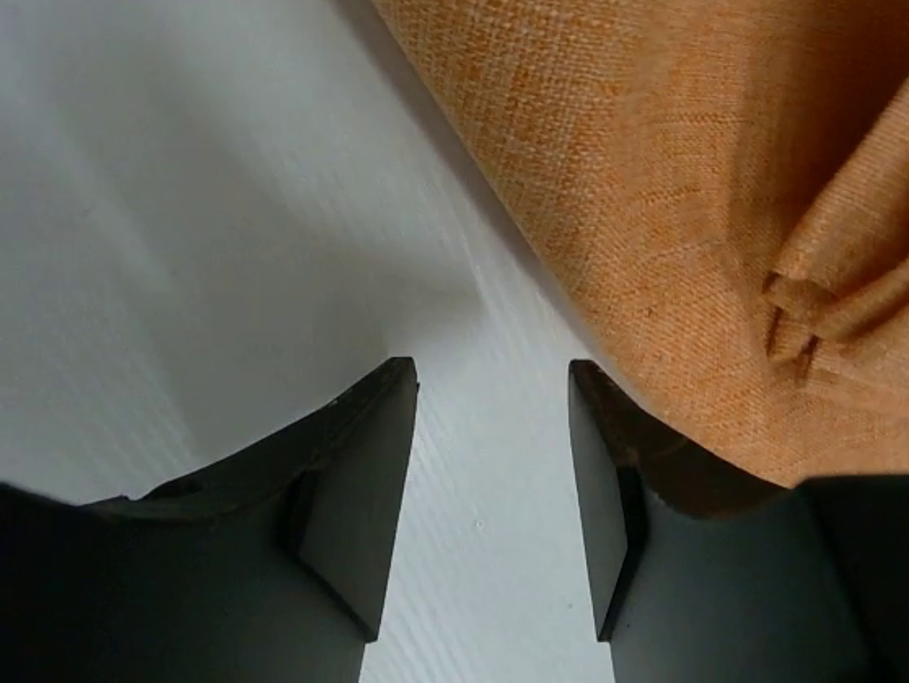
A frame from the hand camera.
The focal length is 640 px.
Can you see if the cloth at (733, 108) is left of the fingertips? No.
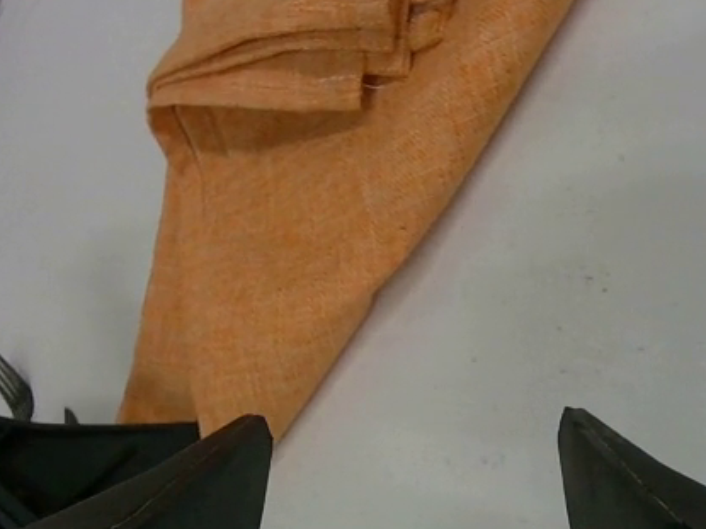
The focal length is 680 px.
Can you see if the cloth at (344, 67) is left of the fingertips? Yes.
